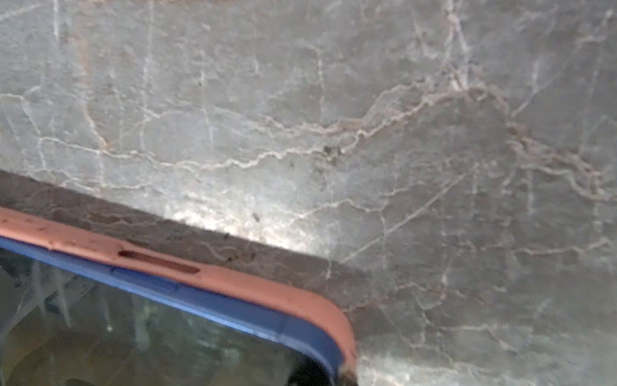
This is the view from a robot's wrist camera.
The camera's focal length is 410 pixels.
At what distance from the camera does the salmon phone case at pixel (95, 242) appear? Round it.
11 cm.

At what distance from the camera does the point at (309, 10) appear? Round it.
8 cm.

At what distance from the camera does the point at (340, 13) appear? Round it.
8 cm.

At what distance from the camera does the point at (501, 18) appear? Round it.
8 cm.

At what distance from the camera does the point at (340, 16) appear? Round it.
8 cm.

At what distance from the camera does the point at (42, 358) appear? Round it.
12 cm.

